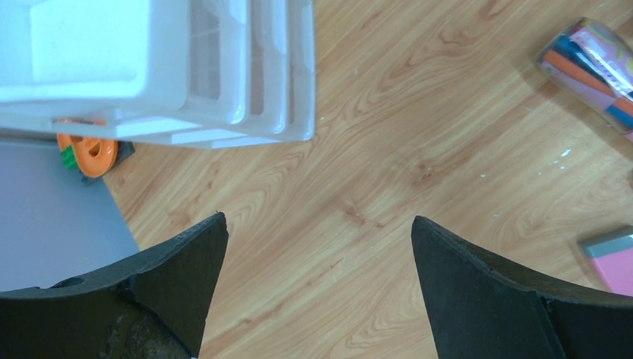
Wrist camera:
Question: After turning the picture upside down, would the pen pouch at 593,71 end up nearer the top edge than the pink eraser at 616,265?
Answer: no

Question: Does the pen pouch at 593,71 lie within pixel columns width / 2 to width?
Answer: yes

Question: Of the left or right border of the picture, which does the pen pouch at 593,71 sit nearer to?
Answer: right

